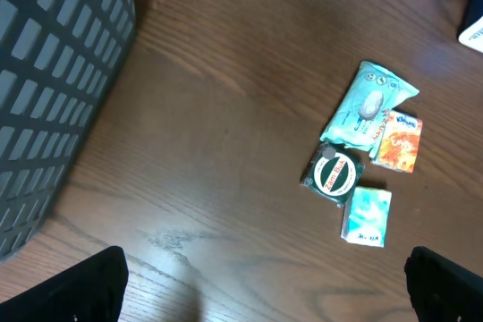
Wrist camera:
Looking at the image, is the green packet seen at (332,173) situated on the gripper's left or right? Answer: Right.
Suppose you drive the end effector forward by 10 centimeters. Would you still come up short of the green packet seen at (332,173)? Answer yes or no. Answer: Yes.
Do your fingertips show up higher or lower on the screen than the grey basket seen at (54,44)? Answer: Lower.
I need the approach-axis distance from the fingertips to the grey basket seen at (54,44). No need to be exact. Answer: 0.16 meters.
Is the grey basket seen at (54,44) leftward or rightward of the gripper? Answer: Left.
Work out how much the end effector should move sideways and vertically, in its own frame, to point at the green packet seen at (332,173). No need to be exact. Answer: Right: 0.09 meters; down: 0.11 meters.
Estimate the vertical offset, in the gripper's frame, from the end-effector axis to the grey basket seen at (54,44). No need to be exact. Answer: Up: 0.06 meters.
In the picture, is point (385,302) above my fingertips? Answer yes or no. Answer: No.
